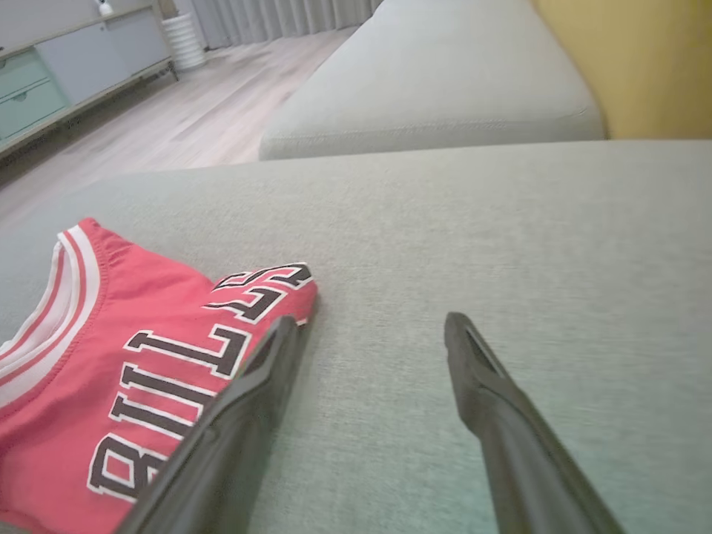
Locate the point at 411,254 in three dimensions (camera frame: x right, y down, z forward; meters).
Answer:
(0.039, -0.008, 0.253)

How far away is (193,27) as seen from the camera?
3050 mm

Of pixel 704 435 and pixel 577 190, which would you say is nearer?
pixel 704 435

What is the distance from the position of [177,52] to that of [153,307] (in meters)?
3.494

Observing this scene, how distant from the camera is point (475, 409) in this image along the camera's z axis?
7.8cm

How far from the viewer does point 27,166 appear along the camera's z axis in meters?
1.969

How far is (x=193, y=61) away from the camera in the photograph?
121.33 inches

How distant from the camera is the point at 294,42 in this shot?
10.577 feet

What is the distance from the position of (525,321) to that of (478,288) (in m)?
0.035

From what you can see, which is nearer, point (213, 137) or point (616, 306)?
point (616, 306)

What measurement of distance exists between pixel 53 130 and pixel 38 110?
454 millimetres

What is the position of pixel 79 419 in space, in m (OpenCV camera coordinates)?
(-0.138, 0.076, 0.176)

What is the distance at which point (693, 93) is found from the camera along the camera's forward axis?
404 millimetres

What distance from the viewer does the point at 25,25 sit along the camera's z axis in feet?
7.110

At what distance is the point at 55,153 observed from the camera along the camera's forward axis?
2059 millimetres

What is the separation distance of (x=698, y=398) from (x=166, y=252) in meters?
0.367

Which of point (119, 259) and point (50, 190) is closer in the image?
point (119, 259)

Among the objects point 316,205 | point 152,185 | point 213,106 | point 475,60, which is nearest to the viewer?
point 316,205

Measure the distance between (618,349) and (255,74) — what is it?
2849 mm

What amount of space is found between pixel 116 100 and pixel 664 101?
3324mm

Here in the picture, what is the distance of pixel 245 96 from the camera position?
86.12 inches

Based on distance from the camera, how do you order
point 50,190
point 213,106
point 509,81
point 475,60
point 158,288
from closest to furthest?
point 158,288
point 509,81
point 475,60
point 50,190
point 213,106

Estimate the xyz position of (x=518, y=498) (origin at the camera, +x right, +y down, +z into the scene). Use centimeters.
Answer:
(2.7, 3.9, 5.7)
